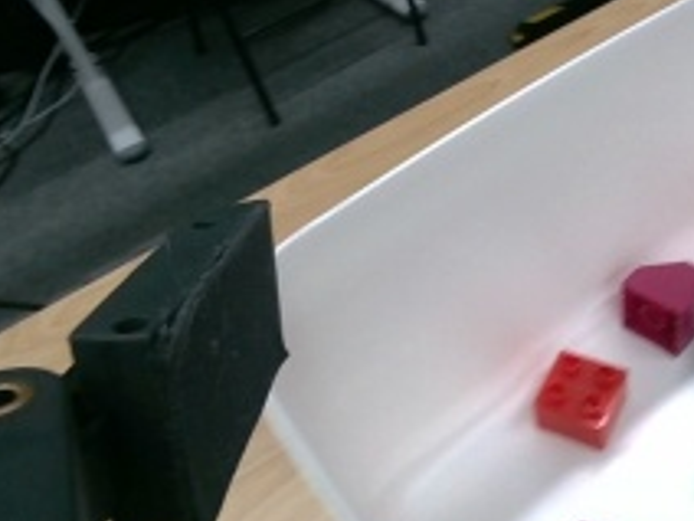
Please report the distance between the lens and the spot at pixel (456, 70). 5.6ft
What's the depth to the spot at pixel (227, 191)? 5.3ft
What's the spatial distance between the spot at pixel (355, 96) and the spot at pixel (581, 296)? 4.8ft
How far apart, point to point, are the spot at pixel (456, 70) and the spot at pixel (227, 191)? 2.0ft
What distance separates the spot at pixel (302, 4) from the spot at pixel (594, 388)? 6.5ft
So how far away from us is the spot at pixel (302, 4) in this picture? 6.8ft
